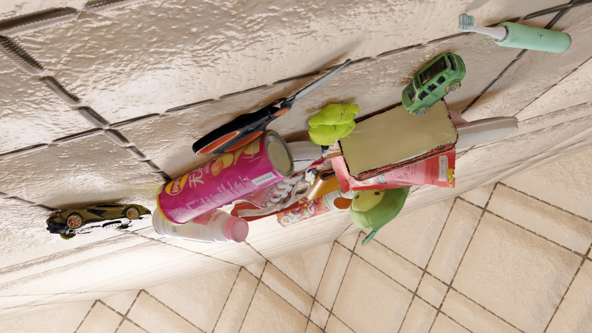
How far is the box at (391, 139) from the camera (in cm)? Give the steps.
Edge pixels: (341, 154), (449, 116)
Physical size across the line of sight ≈ 17.3 cm
Apparent size = √((449 − 341)² + (154 − 116)²) = 114 px
Focal length ≈ 420 px
Distance = focal length × physical size ÷ apparent size = 420 × 17.3 ÷ 114 = 63.7 cm
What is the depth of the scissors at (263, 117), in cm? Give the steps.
Edge pixels: (193, 151), (351, 63)
Physical size across the line of sight ≈ 21.7 cm
Apparent size = √((351 − 193)² + (151 − 63)²) = 181 px
Distance = focal length × physical size ÷ apparent size = 420 × 21.7 ÷ 181 = 50.4 cm
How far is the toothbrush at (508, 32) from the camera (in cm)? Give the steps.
Edge pixels: (458, 24), (569, 46)
Physical size across the line of sight ≈ 12.9 cm
Apparent size = √((569 − 458)² + (46 − 24)²) = 113 px
Distance = focal length × physical size ÷ apparent size = 420 × 12.9 ÷ 113 = 47.9 cm
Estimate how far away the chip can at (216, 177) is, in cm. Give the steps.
Edge pixels: (157, 208), (289, 150)
Physical size across the line of sight ≈ 21.3 cm
Apparent size = √((289 − 157)² + (208 − 150)²) = 144 px
Distance = focal length × physical size ÷ apparent size = 420 × 21.3 ÷ 144 = 62.1 cm
